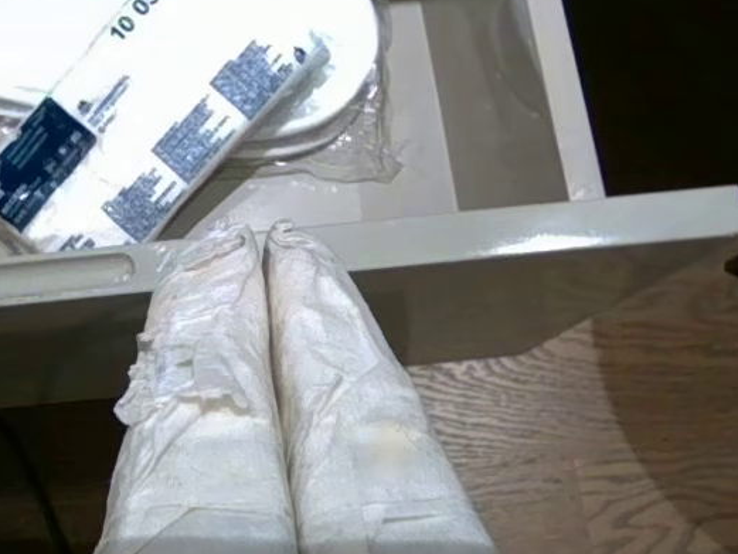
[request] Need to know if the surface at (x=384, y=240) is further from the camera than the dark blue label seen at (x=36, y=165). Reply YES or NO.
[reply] NO.
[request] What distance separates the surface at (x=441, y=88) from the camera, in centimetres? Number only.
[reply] 53.6
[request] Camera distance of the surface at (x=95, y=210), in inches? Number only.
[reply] 18.0
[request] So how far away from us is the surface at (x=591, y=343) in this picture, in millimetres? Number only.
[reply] 918
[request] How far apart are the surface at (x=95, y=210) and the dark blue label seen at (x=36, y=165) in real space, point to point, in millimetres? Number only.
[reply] 41
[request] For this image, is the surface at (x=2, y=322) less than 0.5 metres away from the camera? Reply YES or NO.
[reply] YES.
